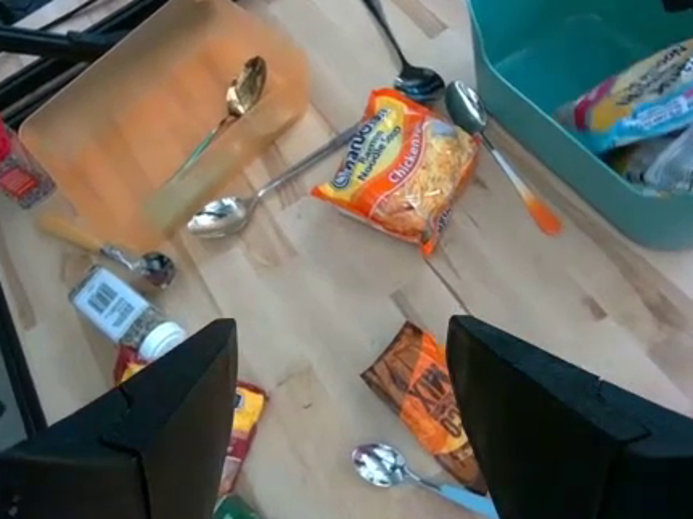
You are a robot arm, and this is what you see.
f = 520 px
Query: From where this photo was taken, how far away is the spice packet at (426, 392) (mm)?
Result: 404
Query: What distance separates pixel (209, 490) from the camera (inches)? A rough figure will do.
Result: 3
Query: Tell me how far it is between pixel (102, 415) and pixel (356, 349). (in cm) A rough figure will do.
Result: 38
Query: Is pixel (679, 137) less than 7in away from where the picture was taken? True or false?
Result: False.
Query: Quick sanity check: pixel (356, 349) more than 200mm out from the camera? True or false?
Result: True.
